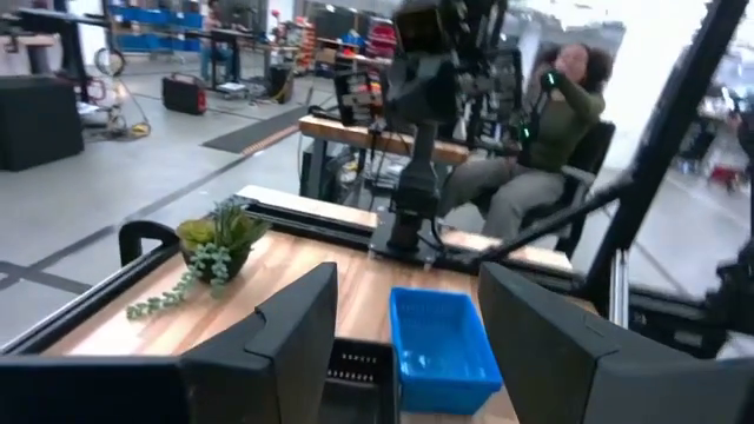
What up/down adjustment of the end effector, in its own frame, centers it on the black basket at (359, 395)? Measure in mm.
Down: 285 millimetres.
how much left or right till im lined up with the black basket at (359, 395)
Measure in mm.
Left: 34 millimetres.
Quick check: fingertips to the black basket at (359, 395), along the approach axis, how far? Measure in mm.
240 millimetres.
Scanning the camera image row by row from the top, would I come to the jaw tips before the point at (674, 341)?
Yes.
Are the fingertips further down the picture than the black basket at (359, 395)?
No.
